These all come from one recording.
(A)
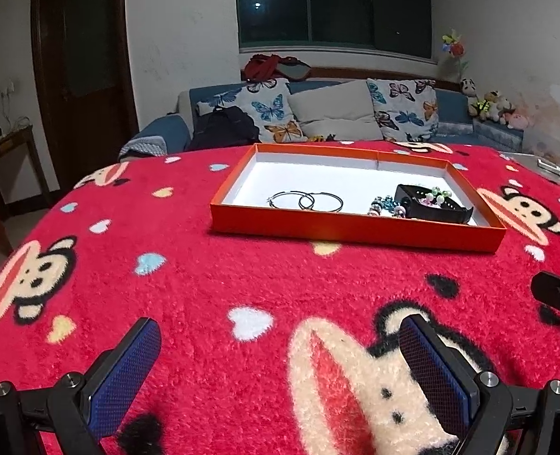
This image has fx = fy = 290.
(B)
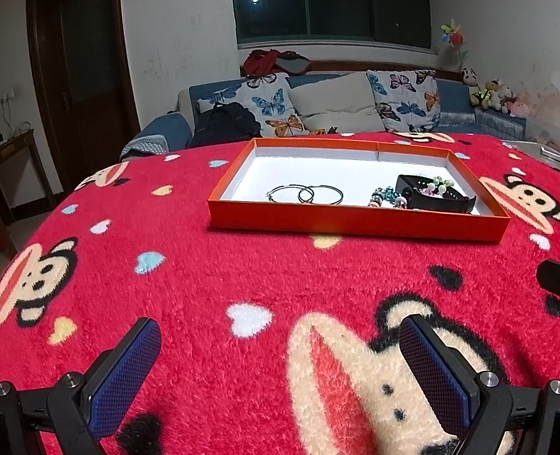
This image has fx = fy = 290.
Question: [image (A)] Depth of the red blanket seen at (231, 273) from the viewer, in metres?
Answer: The camera is 0.233 metres from the red blanket seen at (231, 273).

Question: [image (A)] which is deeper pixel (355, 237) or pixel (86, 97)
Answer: The more distant is pixel (86, 97).

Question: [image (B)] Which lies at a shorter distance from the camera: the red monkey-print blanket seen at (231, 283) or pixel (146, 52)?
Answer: Should be the red monkey-print blanket seen at (231, 283).

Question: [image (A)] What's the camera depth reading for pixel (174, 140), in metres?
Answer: Approximately 1.470 metres.

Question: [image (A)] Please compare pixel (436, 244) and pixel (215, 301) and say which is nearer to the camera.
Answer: That would be pixel (215, 301).

